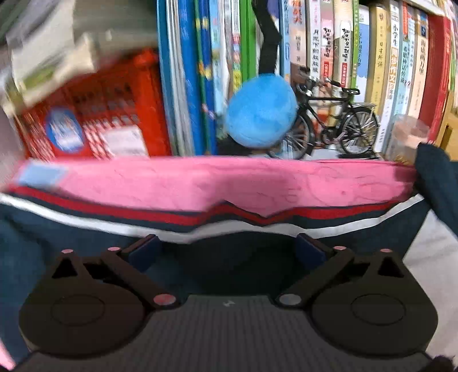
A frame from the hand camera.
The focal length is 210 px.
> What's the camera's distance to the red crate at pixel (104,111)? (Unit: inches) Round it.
The depth is 9 in.
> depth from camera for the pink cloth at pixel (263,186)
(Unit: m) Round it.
About 0.20 m from the camera.
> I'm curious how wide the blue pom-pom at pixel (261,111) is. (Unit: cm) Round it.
About 6 cm across.
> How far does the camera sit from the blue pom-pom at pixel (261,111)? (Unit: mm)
About 179 mm.
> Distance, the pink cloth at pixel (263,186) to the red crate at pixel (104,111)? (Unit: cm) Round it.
The distance is about 20 cm.
